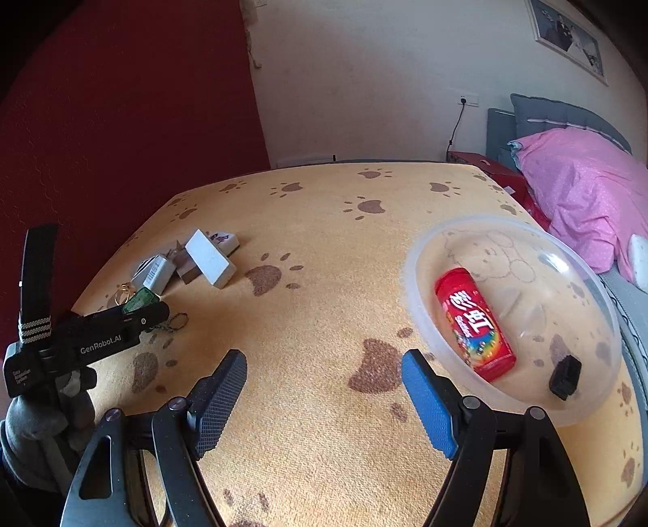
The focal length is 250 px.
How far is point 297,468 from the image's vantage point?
11.9 centimetres

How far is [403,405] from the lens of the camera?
14.1 cm

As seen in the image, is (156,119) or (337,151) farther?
(337,151)

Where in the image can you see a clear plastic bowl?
[583, 283]

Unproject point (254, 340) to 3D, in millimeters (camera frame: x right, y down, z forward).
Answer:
(-57, 44, 193)

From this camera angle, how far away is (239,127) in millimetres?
1033

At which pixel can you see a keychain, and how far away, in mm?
(175,322), 219 mm

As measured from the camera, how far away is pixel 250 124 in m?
1.193

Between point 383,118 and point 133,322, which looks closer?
point 133,322

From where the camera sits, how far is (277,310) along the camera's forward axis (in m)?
0.214

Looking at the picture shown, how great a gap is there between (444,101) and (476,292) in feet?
5.493

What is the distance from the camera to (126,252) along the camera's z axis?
36.6 centimetres

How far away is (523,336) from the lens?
0.510 ft

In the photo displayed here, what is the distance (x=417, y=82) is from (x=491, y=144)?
25.36 inches

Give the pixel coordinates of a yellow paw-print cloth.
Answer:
(324, 243)

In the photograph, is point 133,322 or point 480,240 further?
point 480,240

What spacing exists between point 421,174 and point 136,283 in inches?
19.28

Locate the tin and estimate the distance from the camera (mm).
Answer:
[139,300], 212 mm

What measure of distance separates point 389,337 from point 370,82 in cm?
162.5

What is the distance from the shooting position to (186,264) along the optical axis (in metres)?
0.266

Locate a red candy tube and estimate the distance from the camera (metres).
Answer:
(474,324), 0.144 metres

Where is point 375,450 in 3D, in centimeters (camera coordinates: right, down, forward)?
(2.9, 9.7, 12.3)
